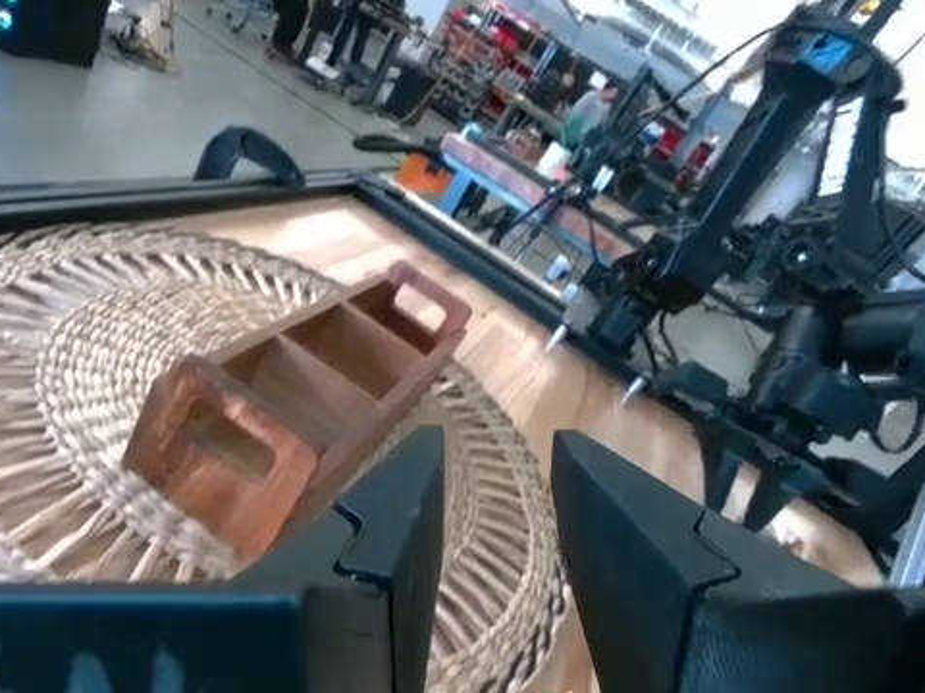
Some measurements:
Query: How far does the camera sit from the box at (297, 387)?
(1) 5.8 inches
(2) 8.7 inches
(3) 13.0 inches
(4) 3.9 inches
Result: 3
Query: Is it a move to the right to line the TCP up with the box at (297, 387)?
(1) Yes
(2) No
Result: 2
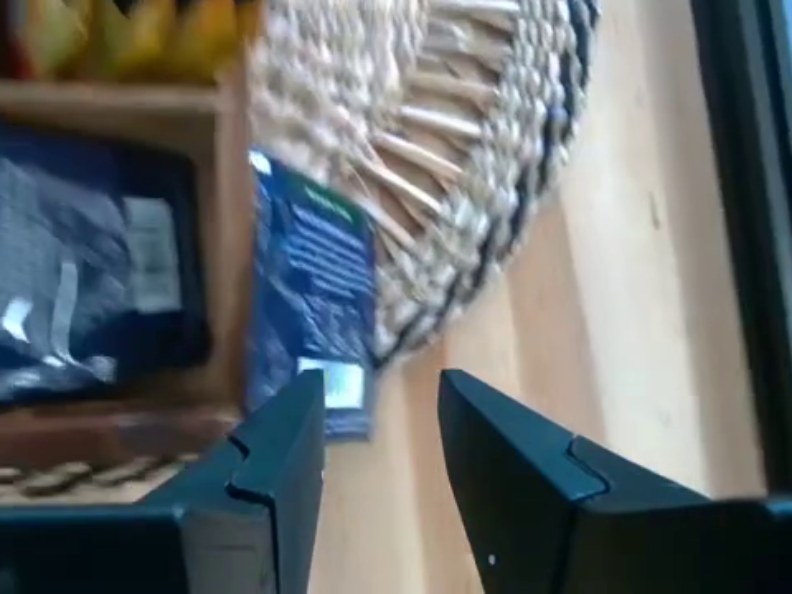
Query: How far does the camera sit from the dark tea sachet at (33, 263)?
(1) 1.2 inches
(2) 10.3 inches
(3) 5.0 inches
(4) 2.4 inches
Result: 3
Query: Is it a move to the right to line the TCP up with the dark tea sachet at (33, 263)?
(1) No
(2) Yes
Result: 1
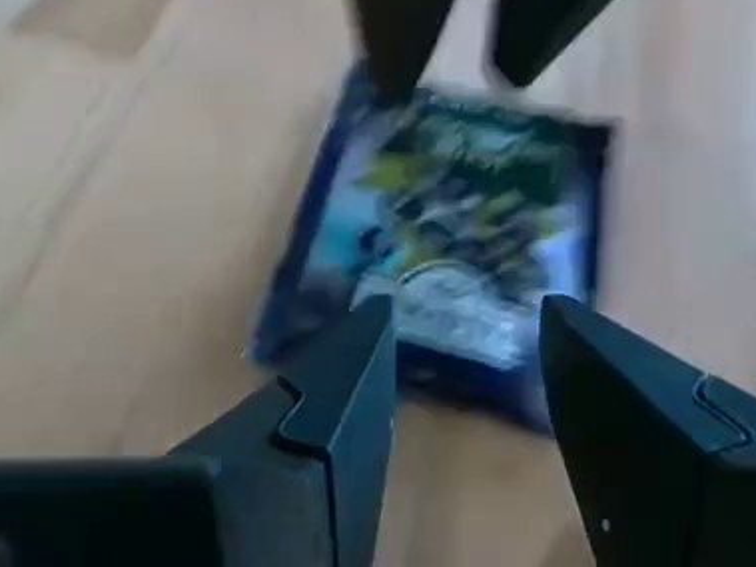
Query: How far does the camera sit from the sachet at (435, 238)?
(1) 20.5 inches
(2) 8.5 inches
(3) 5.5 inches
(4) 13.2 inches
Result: 3
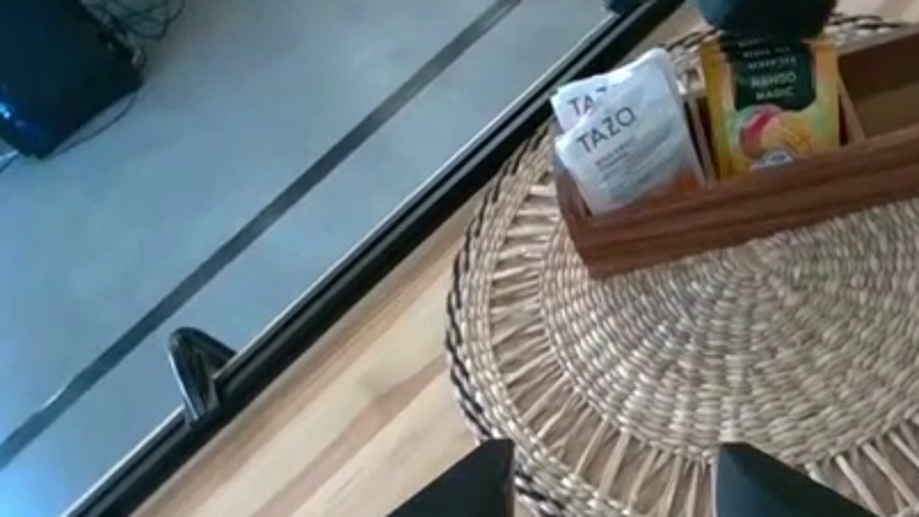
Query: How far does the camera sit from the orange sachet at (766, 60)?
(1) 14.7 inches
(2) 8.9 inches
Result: 1
